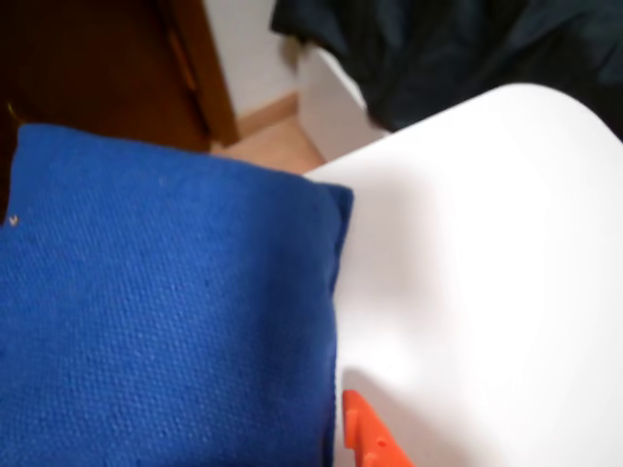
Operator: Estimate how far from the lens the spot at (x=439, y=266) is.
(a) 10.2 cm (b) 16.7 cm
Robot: a
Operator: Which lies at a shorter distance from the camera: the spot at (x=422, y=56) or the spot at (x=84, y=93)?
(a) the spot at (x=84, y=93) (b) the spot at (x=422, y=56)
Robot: b
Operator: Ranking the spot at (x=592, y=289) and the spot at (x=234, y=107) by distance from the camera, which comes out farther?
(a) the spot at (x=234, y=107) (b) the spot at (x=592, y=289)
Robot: a
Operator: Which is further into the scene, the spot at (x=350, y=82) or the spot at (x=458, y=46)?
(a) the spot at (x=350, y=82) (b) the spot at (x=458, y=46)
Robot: a
